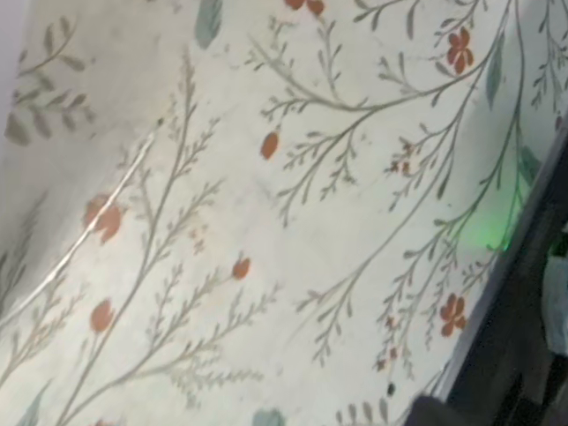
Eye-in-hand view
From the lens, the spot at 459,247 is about ten inches away.
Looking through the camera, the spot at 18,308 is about six inches away.
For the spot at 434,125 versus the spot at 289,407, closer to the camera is the spot at 289,407.
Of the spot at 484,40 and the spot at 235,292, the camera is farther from the spot at 484,40.
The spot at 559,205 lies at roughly eleven inches from the camera.
